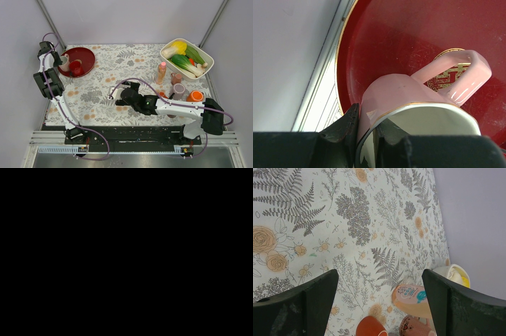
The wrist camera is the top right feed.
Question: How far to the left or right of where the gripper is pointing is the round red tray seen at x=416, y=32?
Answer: Right: 2.4 inches

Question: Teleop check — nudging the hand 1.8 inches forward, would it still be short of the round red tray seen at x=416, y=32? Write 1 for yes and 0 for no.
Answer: 1

